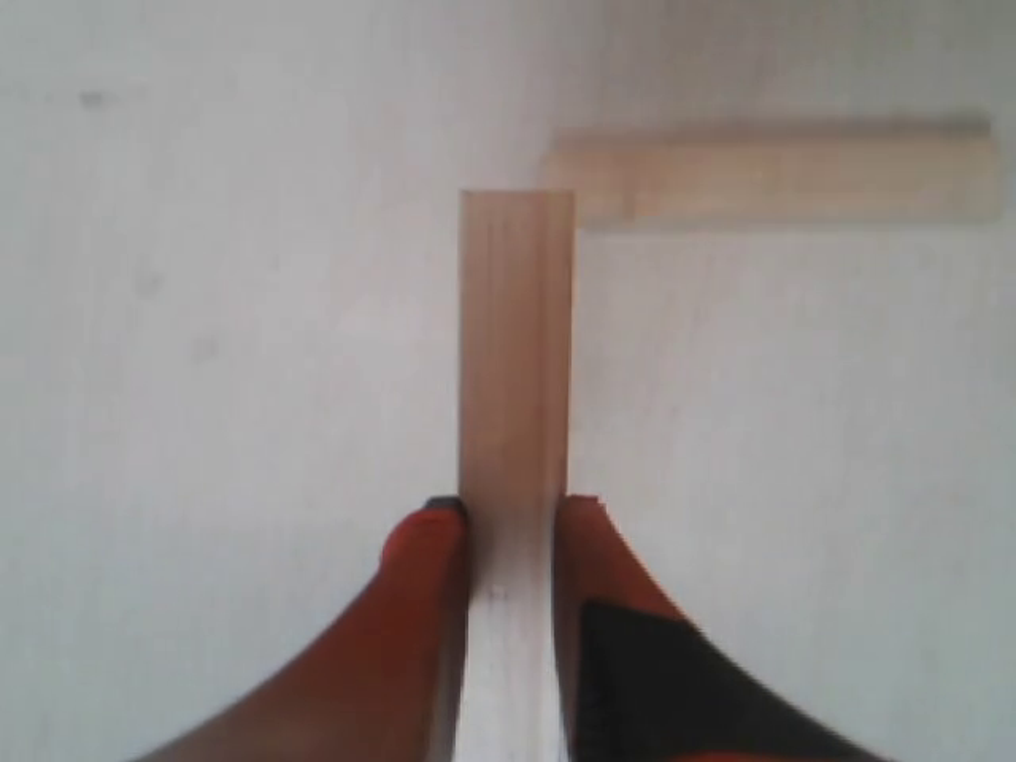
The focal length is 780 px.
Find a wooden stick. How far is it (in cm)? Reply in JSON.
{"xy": [908, 173], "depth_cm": 19.2}
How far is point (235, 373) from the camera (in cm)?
23.0
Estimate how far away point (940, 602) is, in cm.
18.7
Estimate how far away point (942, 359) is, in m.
0.19
